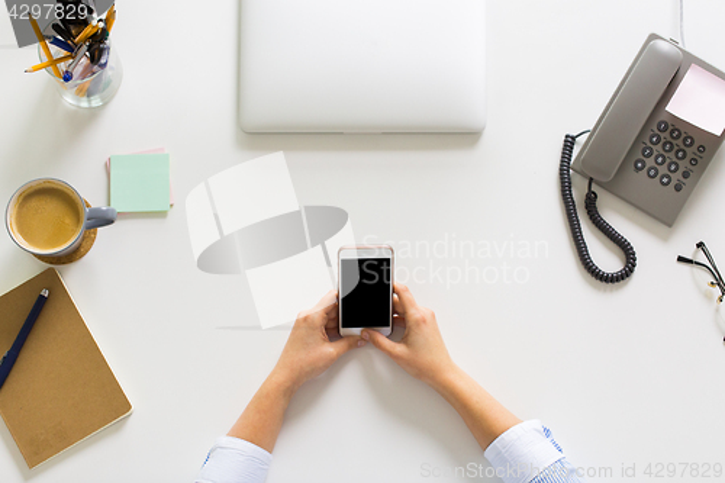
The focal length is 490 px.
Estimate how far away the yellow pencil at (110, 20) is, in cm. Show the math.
Edges: (114, 5), (106, 30)
Physical size across the line of sight ~ 4.4 cm
Size in the image = sqrt((114 - 106)**2 + (30 - 5)**2) = 26 px
Depth = focal length * physical size / size in the image = 490 * 4.4 / 26 = 82.9 cm
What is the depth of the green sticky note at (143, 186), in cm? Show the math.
Edges: (109, 182), (169, 182)
Physical size across the line of sight ~ 11.2 cm
Size in the image = 169 - 109 = 60 px
Depth = focal length * physical size / size in the image = 490 * 11.2 / 60 = 91.5 cm
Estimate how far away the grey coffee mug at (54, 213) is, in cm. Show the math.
Edges: (4, 215), (117, 215)
Physical size across the line of sight ~ 19.2 cm
Size in the image = 117 - 4 = 113 px
Depth = focal length * physical size / size in the image = 490 * 19.2 / 113 = 83.3 cm
